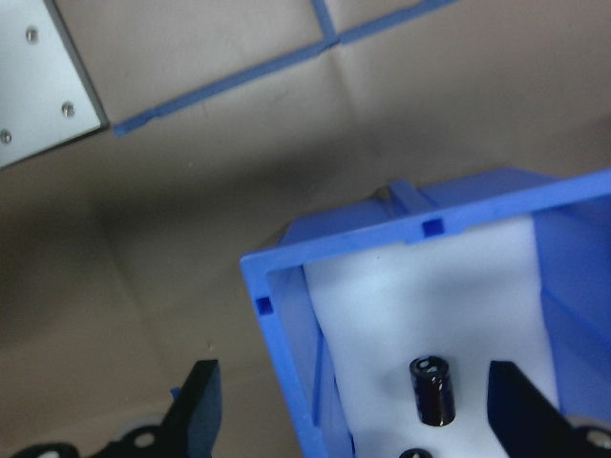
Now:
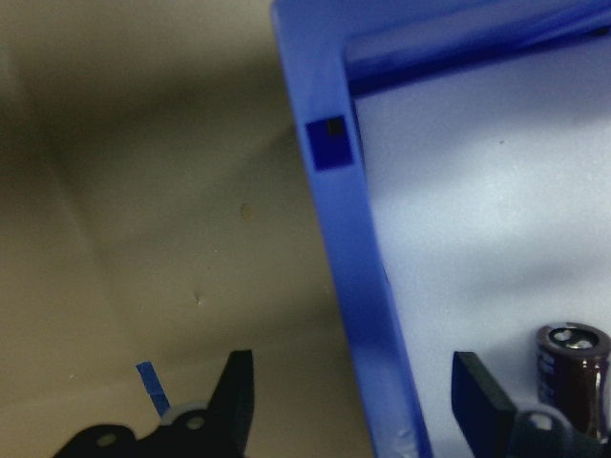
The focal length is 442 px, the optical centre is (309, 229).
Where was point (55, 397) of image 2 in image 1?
[116, 413]
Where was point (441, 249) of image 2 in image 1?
[351, 316]
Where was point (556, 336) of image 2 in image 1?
[420, 364]
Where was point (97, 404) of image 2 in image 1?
[144, 416]
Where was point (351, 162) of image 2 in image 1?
[273, 312]
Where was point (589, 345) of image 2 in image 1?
[435, 369]
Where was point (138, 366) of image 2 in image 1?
[171, 391]
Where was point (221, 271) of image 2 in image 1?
[223, 329]
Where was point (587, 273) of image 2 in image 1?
[436, 328]
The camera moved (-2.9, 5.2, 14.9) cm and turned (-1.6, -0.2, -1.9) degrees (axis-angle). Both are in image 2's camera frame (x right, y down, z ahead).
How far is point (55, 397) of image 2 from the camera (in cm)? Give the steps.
Same point in image 1: (116, 413)
Lens distortion: small
With the camera's turn undone = (116, 413) rotated by (1.6, 0.2, 1.9) degrees = (114, 392)
Shift in x = 114 - 55 = 59 px
Pixels from centre = 114 - 309 = -195 px
Depth = (focal length * move right - pixels from centre * move ahead) / shift = (442 * (-2.9) - (-195) * 14.9) / 59 = (-1281.8 - (-2905.5)) / 59 = 1623.7 / 59 = 27.5 cm
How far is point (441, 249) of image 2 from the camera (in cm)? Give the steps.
Same point in image 1: (351, 316)
Lens distortion: small
With the camera's turn undone = (351, 316) rotated by (1.6, 0.2, 1.9) degrees = (350, 305)
Shift in x = 350 - 441 = -91 px
Pixels from centre = 350 - 309 = 41 px
Depth = (focal length * move right - pixels from centre * move ahead) / shift = (442 * (-2.9) - 41 * 14.9) / (-91) = (-1281.8 - 610.9) / (-91) = -1892.7 / (-91) = 20.8 cm
